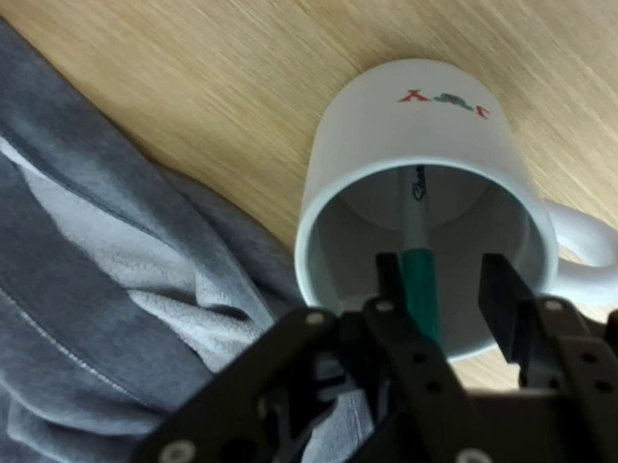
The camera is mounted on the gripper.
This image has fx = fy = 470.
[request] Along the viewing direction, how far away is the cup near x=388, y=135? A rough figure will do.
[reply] About 15 cm
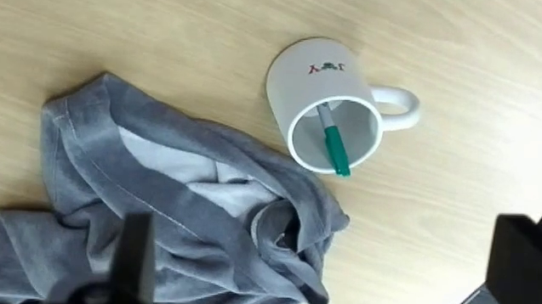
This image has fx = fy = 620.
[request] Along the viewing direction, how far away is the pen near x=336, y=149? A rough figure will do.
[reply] About 58 cm
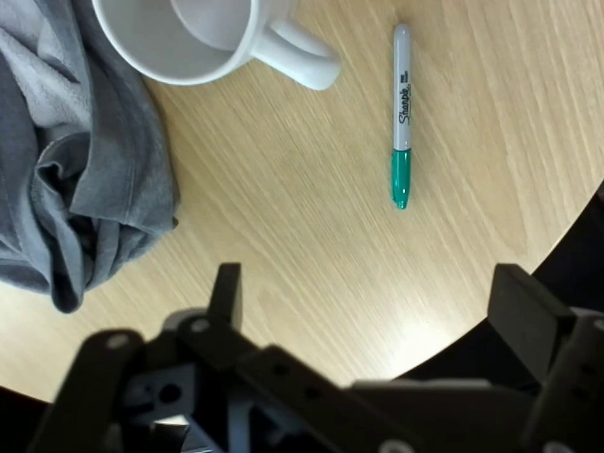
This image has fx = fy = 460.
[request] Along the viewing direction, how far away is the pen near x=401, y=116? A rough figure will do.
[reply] About 33 cm
